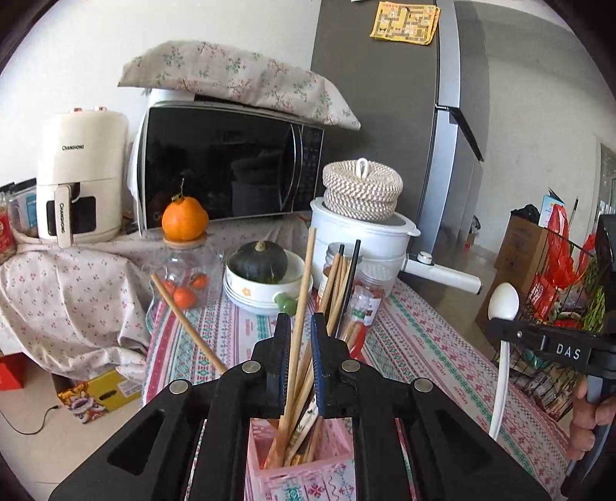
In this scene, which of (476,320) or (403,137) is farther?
(476,320)

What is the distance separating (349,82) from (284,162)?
45.1 centimetres

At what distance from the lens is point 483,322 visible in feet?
3.033

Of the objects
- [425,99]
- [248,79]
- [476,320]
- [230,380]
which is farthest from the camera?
[476,320]

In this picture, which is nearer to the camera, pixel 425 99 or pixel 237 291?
pixel 237 291

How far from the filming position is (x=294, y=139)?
0.528m

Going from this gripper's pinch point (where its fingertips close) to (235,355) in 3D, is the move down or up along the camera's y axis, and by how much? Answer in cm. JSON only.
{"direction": "down", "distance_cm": 10.6}

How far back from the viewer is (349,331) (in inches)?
7.08

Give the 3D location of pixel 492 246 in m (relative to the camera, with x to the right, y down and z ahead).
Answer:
(2.226, -0.156, 2.086)

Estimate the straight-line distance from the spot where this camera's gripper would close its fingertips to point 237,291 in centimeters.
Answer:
28.4

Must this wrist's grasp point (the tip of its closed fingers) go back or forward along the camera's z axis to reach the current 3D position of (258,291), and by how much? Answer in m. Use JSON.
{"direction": "forward", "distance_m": 0.247}

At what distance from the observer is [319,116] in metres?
0.515

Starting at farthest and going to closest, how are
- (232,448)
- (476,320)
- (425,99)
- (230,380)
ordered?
(476,320)
(425,99)
(230,380)
(232,448)

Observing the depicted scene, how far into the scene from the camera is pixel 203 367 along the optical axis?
28.7 cm

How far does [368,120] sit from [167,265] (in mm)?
701

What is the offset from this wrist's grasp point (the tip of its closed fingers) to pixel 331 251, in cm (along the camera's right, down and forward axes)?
(4.7, -4.8, 23.0)

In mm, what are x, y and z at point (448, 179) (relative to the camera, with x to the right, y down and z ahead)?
(393, -216, 513)

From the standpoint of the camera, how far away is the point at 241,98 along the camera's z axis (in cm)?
38.6

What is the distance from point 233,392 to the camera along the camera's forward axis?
0.063 metres

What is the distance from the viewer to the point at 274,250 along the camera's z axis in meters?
0.427

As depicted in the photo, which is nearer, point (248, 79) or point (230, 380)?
point (230, 380)

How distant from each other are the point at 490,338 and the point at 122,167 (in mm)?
684

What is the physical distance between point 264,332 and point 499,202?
112.91 inches

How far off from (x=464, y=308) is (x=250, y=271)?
1302 mm

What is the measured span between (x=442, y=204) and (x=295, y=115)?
17.54 inches

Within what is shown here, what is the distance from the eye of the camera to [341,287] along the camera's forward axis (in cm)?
18.6

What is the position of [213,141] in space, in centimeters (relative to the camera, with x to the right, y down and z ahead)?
(-17.8, -23.9, 41.1)
